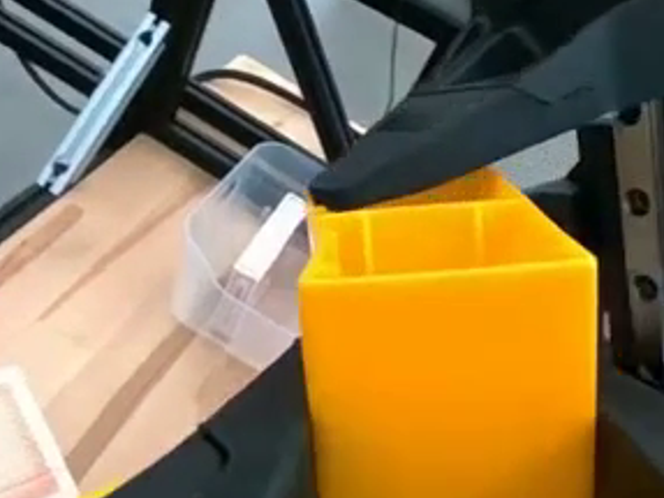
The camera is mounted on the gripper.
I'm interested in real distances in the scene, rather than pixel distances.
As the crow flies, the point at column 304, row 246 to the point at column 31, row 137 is 1359 millimeters.
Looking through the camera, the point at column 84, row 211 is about 563 millimeters away.
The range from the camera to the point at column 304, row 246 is 557 millimeters.
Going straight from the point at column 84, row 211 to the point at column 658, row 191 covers 477 millimeters.
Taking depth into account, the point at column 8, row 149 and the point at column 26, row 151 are 37 millimeters apart.
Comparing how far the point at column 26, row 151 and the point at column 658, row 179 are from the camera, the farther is the point at column 26, row 151.
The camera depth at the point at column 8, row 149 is 1679 millimeters.
